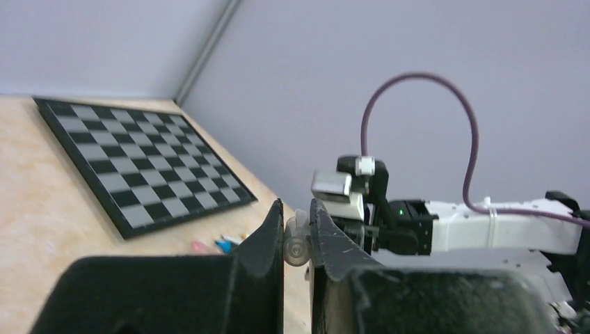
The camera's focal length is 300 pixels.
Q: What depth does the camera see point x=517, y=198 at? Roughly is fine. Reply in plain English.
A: Seen from the camera, point x=517, y=198 lies at a depth of 69 centimeters.
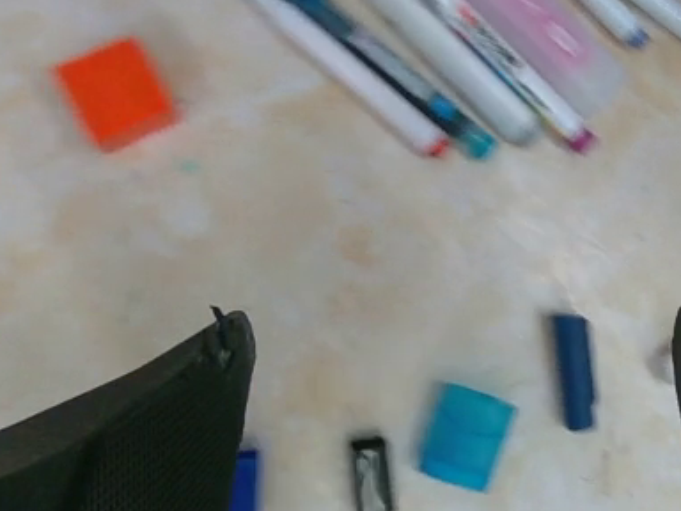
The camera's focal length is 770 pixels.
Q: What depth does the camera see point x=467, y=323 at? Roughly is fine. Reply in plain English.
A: Seen from the camera, point x=467, y=323 lies at a depth of 26 centimeters.
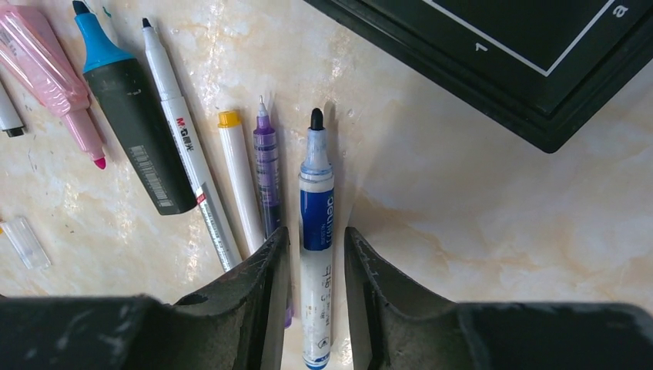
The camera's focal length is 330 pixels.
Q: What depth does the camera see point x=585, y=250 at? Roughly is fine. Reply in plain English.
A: Seen from the camera, point x=585, y=250 lies at a depth of 12 centimeters.
